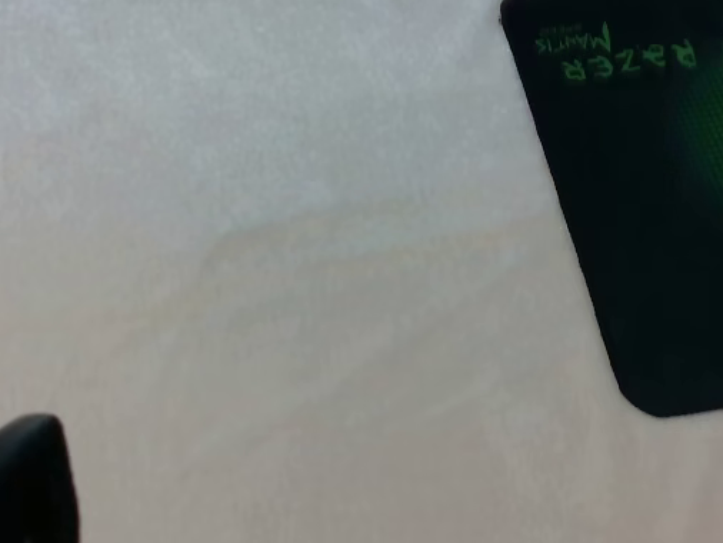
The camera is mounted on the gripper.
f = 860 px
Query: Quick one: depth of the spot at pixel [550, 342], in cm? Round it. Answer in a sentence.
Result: It's about 37 centimeters away.
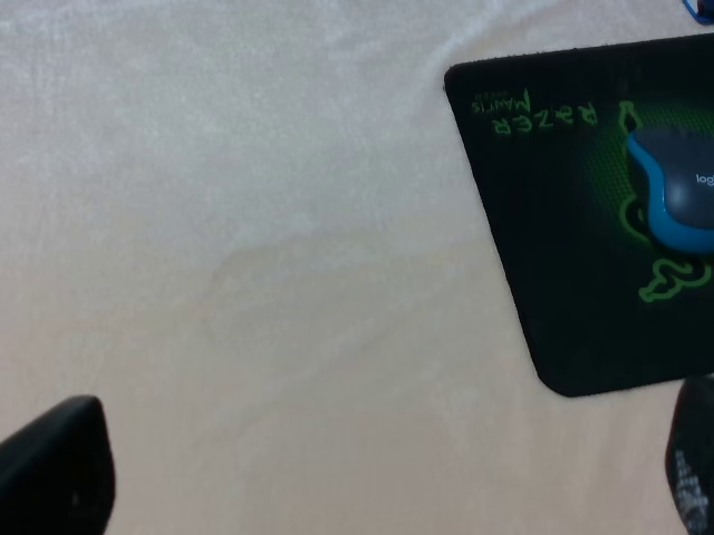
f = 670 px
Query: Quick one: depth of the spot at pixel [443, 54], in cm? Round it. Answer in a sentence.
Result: It's about 48 centimeters away.
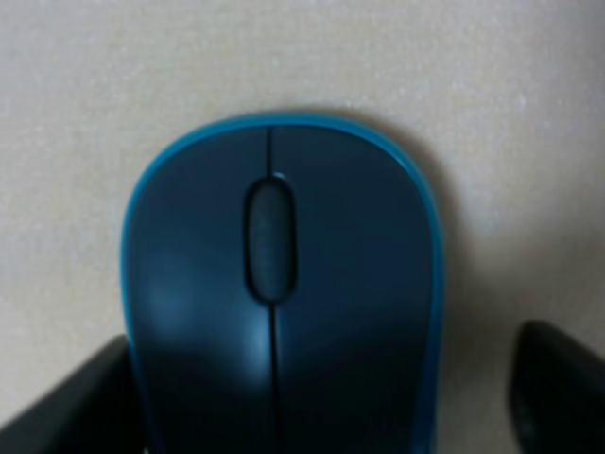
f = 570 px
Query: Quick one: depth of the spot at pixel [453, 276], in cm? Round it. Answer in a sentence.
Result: It's about 12 centimeters away.
